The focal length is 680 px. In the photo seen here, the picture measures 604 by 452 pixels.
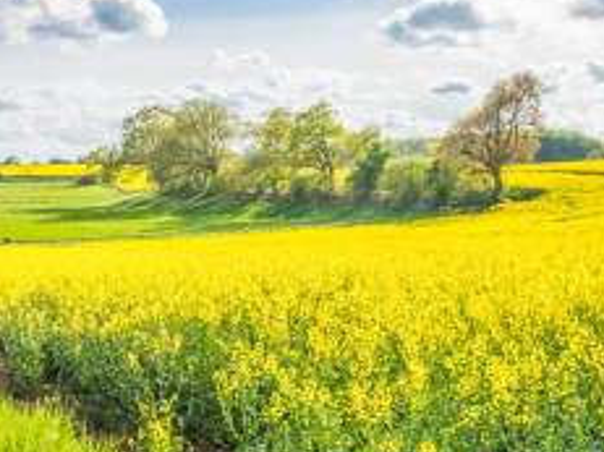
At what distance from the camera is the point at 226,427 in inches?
278

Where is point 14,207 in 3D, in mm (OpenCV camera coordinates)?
(-31564, -2072, 71130)

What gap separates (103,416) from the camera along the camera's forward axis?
7819mm

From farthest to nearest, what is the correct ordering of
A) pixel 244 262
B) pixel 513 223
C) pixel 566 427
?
pixel 513 223 → pixel 244 262 → pixel 566 427

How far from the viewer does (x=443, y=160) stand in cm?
5660

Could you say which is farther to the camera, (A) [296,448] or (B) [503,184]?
(B) [503,184]

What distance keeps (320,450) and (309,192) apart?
64.2 meters

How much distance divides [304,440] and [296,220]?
2228 inches

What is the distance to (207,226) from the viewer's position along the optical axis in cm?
6021

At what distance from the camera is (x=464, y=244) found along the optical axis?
71.1ft

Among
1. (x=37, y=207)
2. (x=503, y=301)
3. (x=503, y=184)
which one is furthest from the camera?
(x=37, y=207)

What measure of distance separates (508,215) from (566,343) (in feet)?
98.7

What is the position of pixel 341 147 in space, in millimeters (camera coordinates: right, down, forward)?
(3578, -8477, 71680)

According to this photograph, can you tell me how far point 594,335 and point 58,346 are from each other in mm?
6757

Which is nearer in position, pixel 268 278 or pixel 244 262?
pixel 268 278

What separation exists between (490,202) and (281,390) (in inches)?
1956

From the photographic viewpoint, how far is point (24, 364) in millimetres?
9028

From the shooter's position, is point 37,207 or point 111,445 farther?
point 37,207

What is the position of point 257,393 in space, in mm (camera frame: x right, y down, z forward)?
(-510, 1638, 7149)

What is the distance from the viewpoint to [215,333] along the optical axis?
30.4ft

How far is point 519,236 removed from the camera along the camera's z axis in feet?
78.0

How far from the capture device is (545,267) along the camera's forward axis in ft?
44.7

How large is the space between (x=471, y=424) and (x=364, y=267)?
30.7 ft
